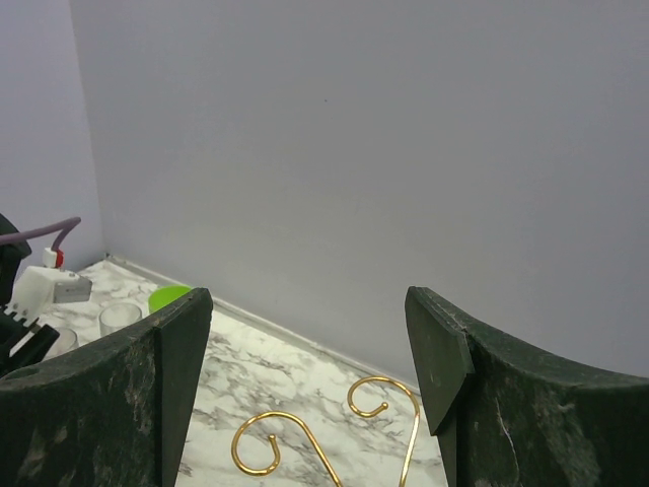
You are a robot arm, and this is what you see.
Depth order question: does point <24, 93> come after point <598, 36> going away from the camera? Return a boolean.
True
Give the depth of point <214, 239> relative to the camera. I need it in centimetres.
Maybe 87.9 centimeters.
I want the depth gap: how far behind point <133, 401> is point <341, 180>? I need it in centimetres.
That's about 61.7 centimeters.
Please determine how far apart point <24, 93> and point <311, 137> are. I need it in centimetres.
My estimate is 56.4 centimeters.
Quick one: depth of point <320, 101>? I need it in centimetres.
Approximately 66.4 centimeters.
Guess how far point <311, 137> is from the lens. I need it in centimetres.
Roughly 69.5 centimeters from the viewpoint.
